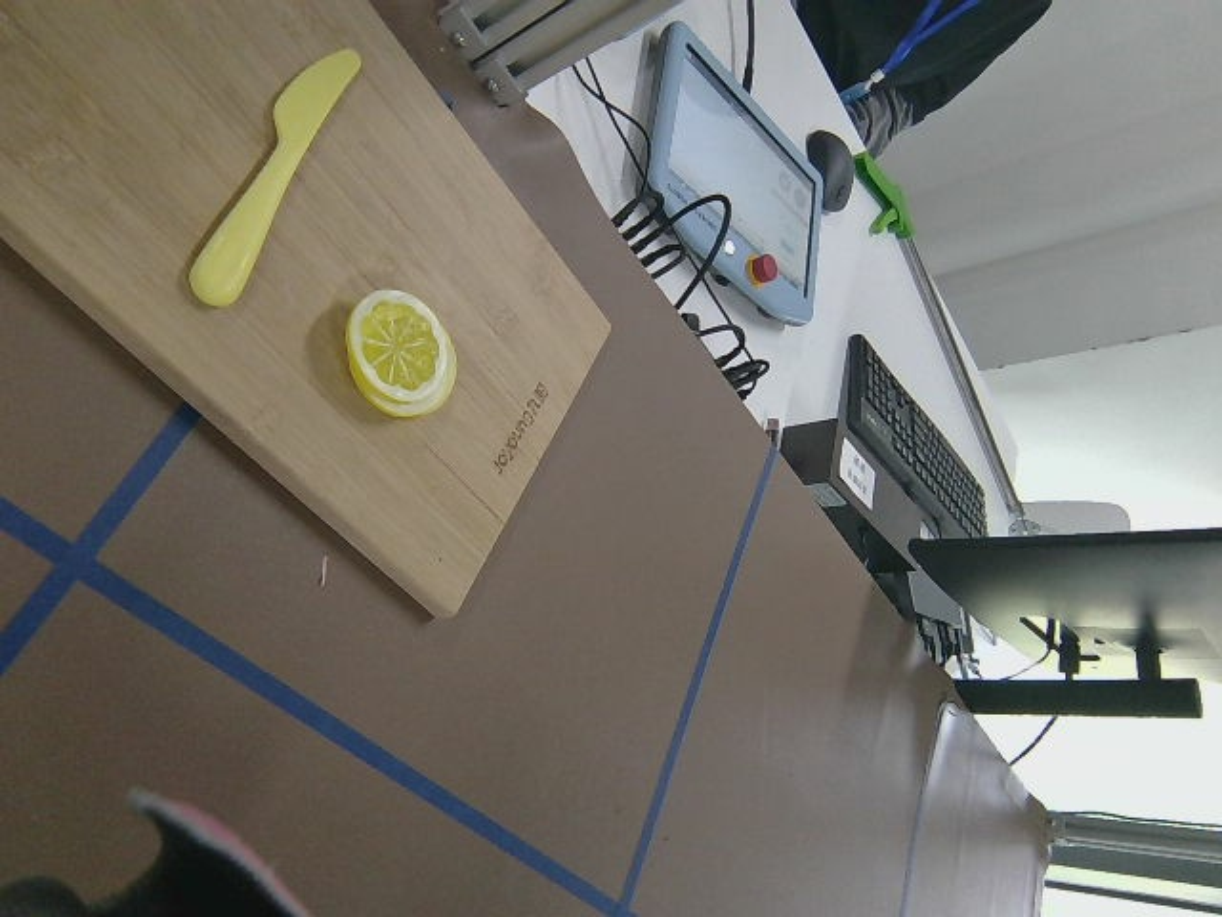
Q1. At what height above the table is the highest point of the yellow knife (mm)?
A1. Approximately 25 mm.

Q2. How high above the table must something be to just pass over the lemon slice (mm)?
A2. Approximately 36 mm.

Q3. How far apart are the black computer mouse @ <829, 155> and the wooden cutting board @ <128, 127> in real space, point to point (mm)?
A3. Approximately 931 mm.

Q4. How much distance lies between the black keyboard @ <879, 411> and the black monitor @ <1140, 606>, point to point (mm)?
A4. Approximately 374 mm.

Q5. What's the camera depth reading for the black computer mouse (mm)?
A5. Approximately 1134 mm.

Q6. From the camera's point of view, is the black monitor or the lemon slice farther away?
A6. The black monitor.

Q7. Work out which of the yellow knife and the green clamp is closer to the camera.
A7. The yellow knife.

